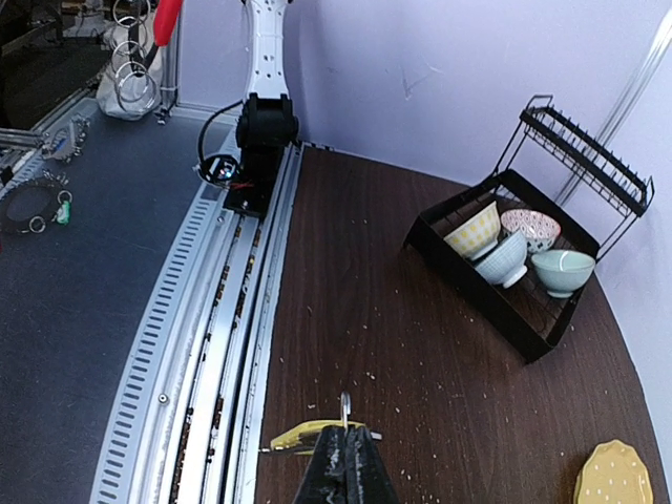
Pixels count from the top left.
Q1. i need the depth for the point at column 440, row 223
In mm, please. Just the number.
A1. 629

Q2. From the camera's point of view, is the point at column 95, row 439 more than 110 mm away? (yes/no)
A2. Yes.

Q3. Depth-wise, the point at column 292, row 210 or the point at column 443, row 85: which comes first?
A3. point at column 292, row 210

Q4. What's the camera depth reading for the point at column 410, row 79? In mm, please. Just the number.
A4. 672

